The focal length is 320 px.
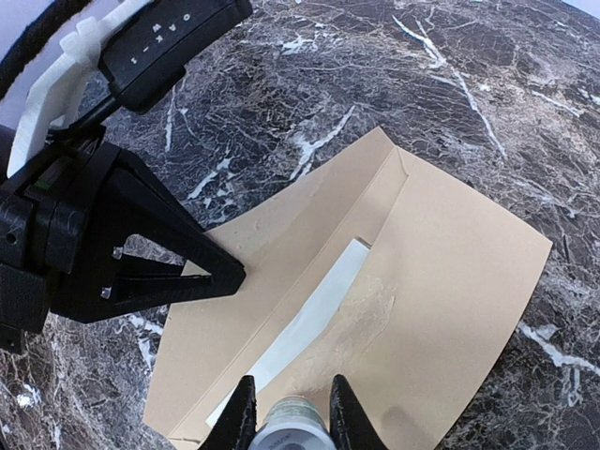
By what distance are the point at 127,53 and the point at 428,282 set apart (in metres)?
0.158

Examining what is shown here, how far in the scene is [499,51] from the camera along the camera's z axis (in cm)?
19.9

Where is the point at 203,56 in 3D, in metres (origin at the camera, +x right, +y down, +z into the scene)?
(-0.086, -0.166, 0.278)

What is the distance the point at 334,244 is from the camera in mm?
168

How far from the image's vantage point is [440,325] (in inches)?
5.47

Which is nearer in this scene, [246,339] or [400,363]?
[400,363]

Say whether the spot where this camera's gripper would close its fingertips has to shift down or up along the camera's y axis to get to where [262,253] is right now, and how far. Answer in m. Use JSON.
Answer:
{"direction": "up", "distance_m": 0.038}

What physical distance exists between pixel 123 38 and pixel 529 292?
204 millimetres

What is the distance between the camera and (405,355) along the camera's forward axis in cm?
13.7

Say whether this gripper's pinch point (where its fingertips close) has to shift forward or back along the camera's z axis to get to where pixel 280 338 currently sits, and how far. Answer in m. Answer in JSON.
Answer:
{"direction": "forward", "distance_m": 0.062}

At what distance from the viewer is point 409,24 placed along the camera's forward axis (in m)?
0.230

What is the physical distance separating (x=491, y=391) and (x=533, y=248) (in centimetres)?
7.9

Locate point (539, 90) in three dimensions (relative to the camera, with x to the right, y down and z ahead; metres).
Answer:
(0.187, -0.102, 0.177)

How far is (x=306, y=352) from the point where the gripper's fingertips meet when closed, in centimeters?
5.7

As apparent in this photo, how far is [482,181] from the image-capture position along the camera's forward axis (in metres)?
0.165

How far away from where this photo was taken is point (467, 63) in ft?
0.657

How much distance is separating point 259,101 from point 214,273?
0.146 m

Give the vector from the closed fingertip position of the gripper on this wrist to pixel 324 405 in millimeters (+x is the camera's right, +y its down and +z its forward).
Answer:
(16, 34, 43)

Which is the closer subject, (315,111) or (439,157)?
(439,157)

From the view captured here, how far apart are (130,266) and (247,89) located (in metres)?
0.168

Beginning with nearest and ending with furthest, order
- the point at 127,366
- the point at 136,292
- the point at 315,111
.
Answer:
the point at 136,292 < the point at 127,366 < the point at 315,111

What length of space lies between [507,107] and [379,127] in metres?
0.098

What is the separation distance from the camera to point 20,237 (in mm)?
63

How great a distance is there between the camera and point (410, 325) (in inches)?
5.61

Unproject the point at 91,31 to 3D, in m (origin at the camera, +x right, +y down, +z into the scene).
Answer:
(-0.055, -0.053, 0.065)

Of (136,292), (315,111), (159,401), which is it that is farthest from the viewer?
(315,111)
